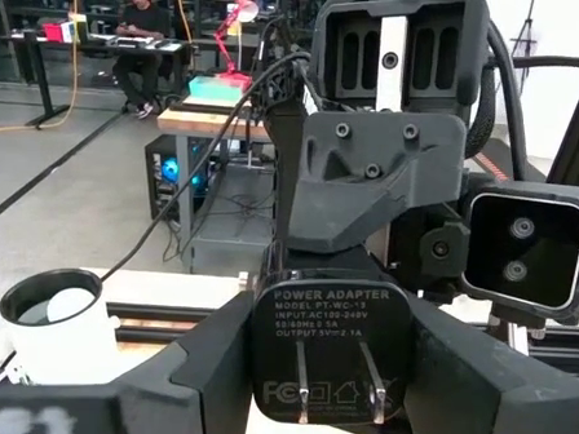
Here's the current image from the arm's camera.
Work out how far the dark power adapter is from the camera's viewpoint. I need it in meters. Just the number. 0.085
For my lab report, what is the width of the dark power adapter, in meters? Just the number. 0.033
